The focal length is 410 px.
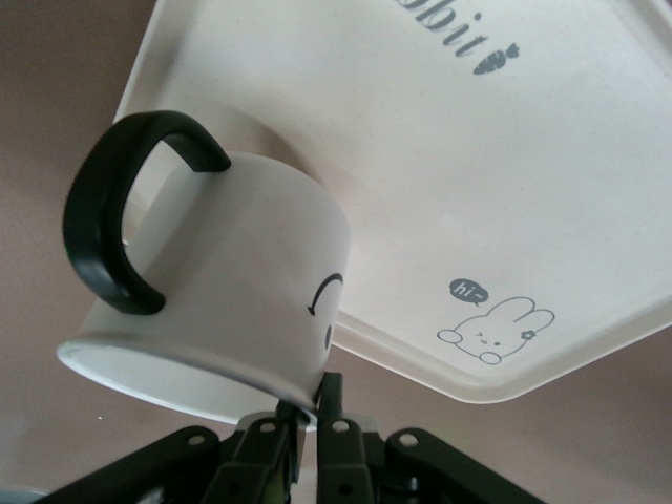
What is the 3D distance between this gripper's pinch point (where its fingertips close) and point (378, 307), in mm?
100

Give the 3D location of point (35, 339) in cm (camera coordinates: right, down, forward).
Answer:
(-22.2, 6.1, 29.5)

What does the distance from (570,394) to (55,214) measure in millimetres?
371

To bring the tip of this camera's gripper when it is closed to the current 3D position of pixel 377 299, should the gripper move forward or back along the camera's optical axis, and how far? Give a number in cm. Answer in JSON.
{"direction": "forward", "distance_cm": 8.4}

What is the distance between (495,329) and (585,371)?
91 millimetres

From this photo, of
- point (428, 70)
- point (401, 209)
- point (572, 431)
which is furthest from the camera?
point (572, 431)

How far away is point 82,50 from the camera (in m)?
0.161

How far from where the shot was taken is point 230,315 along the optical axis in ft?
0.386

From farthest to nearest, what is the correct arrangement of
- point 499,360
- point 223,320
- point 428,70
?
1. point 499,360
2. point 428,70
3. point 223,320

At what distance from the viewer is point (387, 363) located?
0.284 meters

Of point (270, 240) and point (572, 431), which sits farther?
point (572, 431)

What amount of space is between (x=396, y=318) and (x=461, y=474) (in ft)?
0.538

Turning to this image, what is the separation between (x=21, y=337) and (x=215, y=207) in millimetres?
261

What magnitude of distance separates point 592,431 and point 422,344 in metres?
0.205

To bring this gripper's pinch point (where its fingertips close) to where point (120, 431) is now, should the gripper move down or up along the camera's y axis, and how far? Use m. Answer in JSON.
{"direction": "down", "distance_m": 0.108}

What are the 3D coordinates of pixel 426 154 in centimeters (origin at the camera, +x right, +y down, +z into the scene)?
(3.9, -4.5, 18.1)

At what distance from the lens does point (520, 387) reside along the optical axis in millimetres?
303

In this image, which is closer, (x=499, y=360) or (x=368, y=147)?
(x=368, y=147)

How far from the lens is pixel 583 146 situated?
6.94 inches

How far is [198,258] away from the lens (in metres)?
0.123

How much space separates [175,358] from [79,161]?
0.140 m

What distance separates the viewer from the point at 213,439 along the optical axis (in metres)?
0.111

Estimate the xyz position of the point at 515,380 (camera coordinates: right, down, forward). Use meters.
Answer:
(0.131, 0.093, 0.302)

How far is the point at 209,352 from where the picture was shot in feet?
0.364

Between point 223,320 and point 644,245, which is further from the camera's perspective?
point 644,245

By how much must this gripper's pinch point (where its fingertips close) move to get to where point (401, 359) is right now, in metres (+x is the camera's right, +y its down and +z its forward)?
(0.054, 0.011, 0.124)

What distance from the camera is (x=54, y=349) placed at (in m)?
0.302
